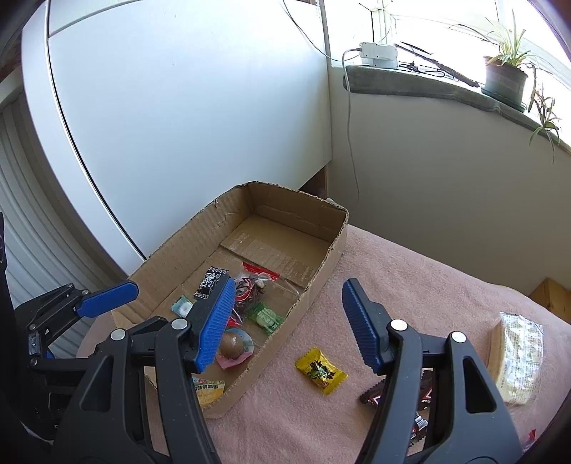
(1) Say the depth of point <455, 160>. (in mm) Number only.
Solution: 432
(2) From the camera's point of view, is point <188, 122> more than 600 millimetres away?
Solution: No.
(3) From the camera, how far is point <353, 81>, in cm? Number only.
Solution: 49
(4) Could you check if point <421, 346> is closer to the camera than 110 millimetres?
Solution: Yes.
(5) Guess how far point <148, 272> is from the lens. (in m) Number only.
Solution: 0.22
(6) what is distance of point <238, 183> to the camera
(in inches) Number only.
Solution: 17
